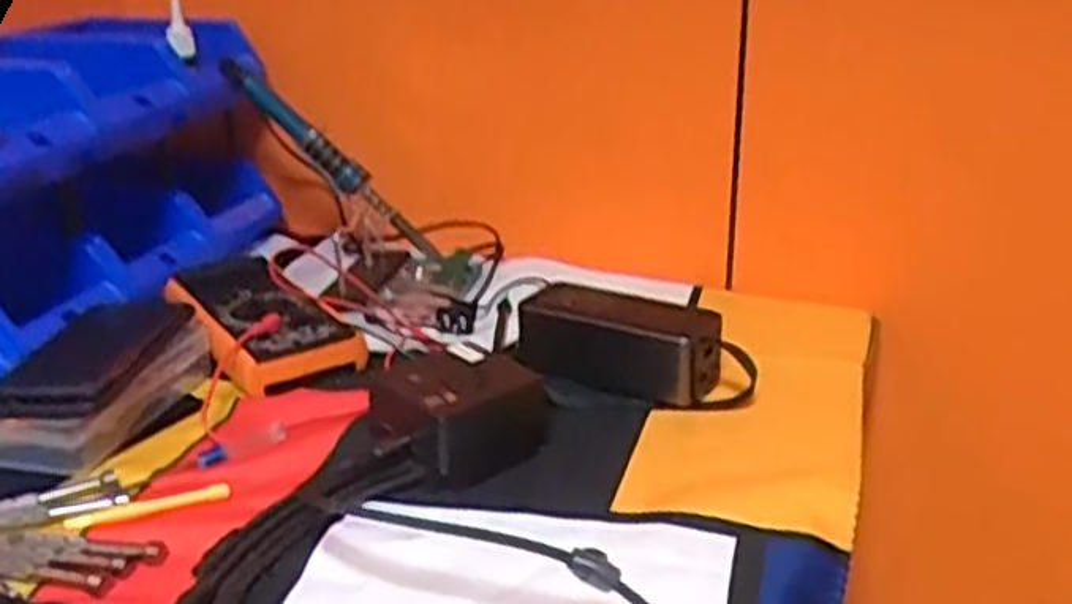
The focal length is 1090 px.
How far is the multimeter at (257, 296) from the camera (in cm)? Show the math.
Edges: (165, 290), (366, 364)
Real size ≈ 15.4 cm
Size in pixels = √((366 − 165)² + (364 − 290)²) = 214 px
Depth = focal length × real size ÷ size in pixels = 1090 × 15.4 ÷ 214 = 78.4 cm
